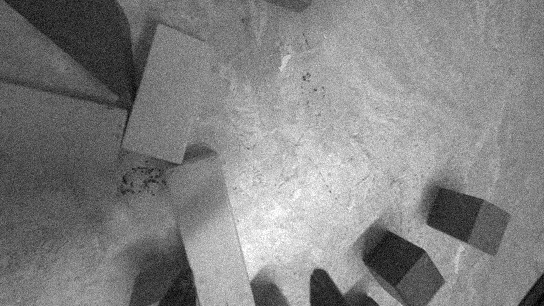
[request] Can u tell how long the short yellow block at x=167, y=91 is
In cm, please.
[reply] Roughly 6.0 centimeters
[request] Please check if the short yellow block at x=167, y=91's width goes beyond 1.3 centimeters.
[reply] Yes
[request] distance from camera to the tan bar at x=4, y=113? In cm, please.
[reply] Roughly 11.4 centimeters
